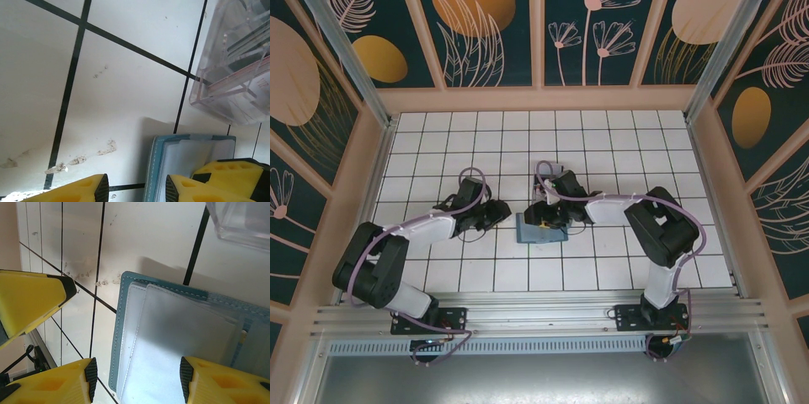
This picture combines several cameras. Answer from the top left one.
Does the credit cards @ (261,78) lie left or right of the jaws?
right
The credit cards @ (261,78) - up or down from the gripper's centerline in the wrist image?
up
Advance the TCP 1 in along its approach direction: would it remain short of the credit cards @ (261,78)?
yes
